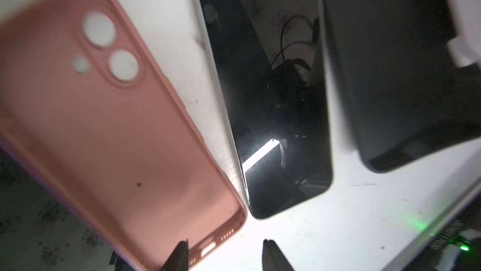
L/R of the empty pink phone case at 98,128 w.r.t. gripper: Left
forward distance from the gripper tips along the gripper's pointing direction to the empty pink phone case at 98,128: 0.032 metres
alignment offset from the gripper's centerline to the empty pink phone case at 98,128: 0.068 metres to the left; 0.052 metres up
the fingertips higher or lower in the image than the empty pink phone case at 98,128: Lower
